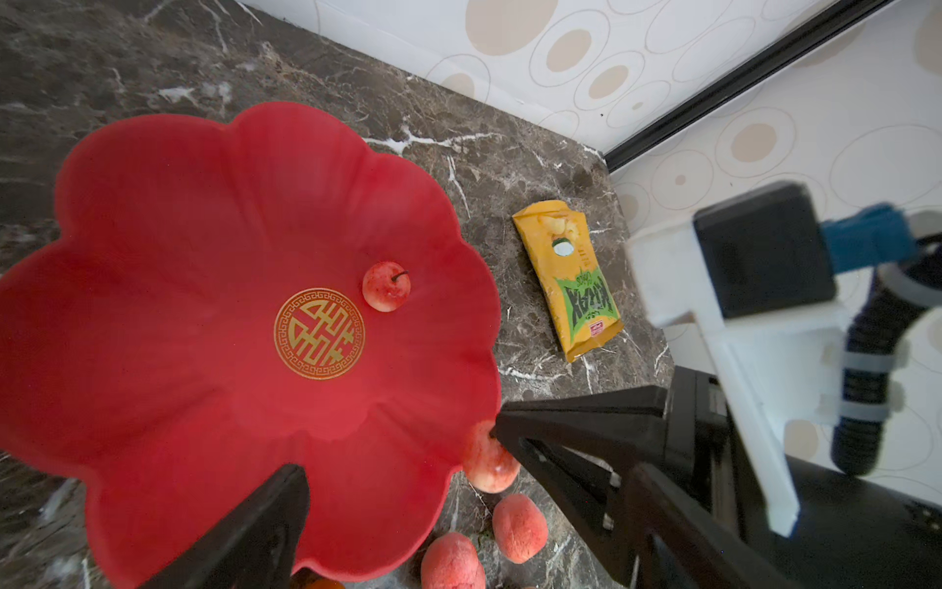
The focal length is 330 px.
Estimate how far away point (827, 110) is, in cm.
49.4
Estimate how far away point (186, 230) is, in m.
0.181
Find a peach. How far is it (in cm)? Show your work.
Location: (521, 532)
Endpoints: (496, 542), (540, 512)
Apparent span = √((540 - 496)² + (542 - 512)²) = 53 px
Physical span ≈ 4.0 cm
Distance = focal length · physical span / apparent span = 330 · 4.0 / 53 = 24.9 cm
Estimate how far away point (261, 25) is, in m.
0.264
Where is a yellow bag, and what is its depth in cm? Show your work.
Location: (554, 229)
Endpoints: (542, 201), (598, 346)
Apparent span = √((598 - 542)² + (346 - 201)²) = 155 px
Physical span ≈ 19.1 cm
Distance = focal length · physical span / apparent span = 330 · 19.1 / 155 = 40.7 cm
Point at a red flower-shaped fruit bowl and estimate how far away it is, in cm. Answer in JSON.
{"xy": [201, 359], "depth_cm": 18.2}
